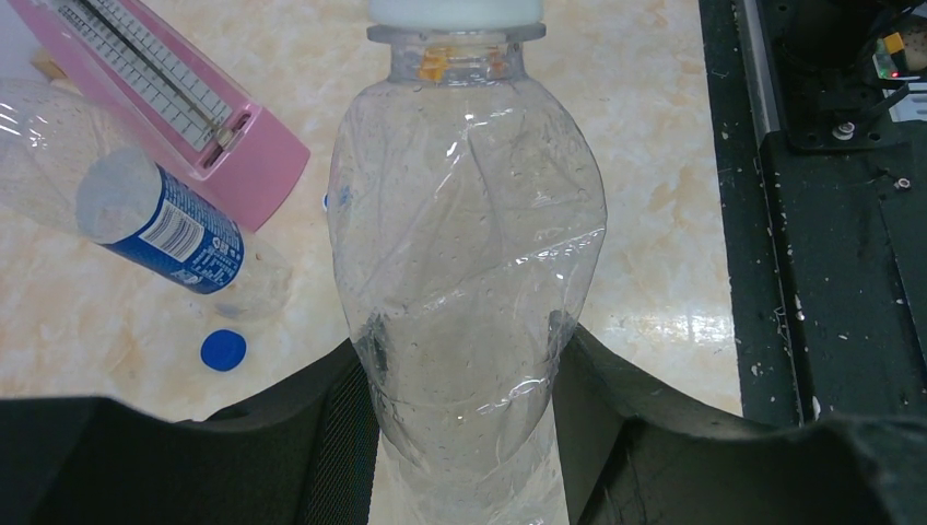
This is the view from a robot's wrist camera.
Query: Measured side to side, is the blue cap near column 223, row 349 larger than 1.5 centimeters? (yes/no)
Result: yes
